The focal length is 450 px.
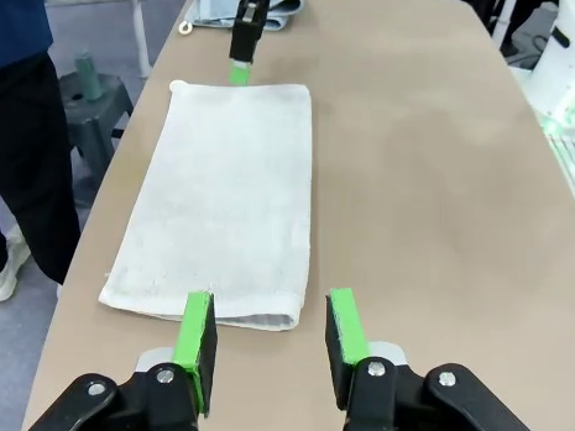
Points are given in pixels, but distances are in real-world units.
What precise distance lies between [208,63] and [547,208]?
0.52 m

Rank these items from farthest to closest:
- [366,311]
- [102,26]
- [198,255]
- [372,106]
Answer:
[102,26] > [372,106] > [198,255] > [366,311]

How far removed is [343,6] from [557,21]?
45.1cm

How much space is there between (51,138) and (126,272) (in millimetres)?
512

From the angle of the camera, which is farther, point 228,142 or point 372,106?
point 372,106

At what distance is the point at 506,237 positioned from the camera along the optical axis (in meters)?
0.47

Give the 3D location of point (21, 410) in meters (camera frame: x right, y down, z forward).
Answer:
(-0.779, 0.590, 1.081)

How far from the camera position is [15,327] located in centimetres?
124.0

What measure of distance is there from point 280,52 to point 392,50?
193mm

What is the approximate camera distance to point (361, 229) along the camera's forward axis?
0.47 metres

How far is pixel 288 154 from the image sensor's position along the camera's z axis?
1.740 feet

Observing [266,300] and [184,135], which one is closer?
[266,300]

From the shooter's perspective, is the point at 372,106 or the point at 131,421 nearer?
the point at 131,421

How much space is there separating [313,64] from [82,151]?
0.96 meters

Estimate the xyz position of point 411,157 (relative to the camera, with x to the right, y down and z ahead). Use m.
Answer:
(0.155, -0.072, 0.544)

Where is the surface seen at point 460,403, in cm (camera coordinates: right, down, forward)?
(4.0, 4.4, 9.3)

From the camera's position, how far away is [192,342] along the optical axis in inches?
4.67

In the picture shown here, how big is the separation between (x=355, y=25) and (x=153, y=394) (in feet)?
2.53

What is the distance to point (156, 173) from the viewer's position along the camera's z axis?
0.50 meters

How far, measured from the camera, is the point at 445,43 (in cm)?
74.0

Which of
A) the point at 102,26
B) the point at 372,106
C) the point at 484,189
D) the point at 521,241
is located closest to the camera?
the point at 521,241

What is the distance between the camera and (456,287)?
0.43 metres

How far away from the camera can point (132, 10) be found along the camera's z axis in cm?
114.6
